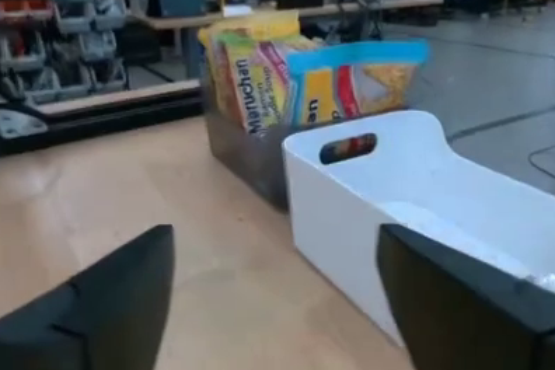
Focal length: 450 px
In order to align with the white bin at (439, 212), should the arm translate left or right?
Right, no doubt.
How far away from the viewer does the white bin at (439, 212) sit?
Roughly 37.3 cm from the viewpoint.
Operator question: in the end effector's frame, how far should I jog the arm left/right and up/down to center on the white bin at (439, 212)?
Go 16.1 cm to the right and 11.3 cm down.
